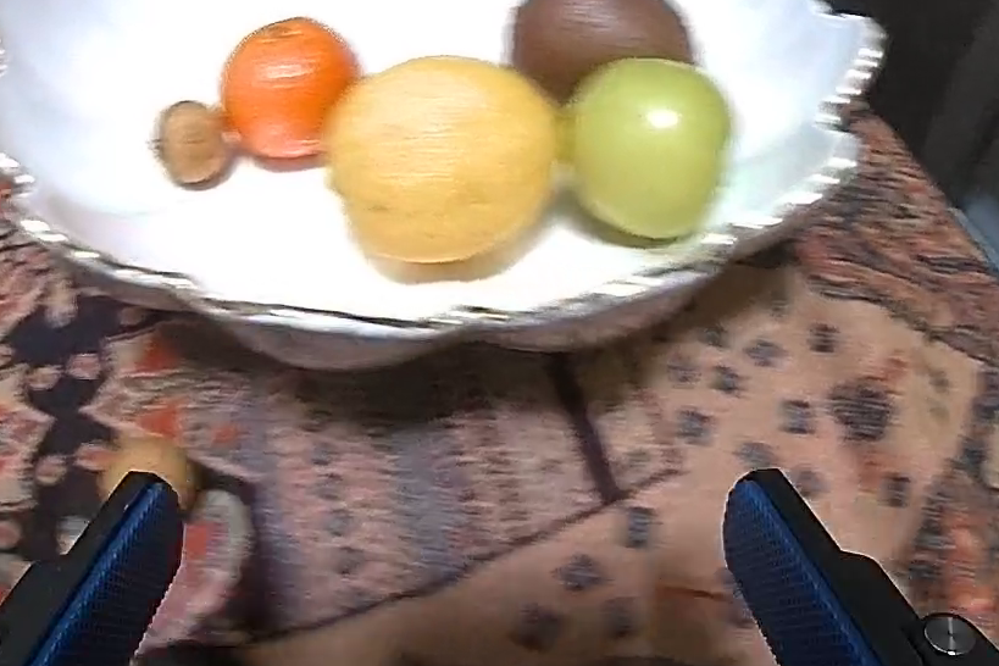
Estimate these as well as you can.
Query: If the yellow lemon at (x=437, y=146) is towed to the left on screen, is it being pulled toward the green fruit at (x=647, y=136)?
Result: No.
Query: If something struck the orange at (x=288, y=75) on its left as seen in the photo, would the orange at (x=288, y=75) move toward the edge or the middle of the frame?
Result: The middle.
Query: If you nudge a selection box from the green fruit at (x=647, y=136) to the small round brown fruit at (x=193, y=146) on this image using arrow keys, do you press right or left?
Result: Left.
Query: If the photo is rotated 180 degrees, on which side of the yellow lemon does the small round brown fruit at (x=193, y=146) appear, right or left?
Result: Right.
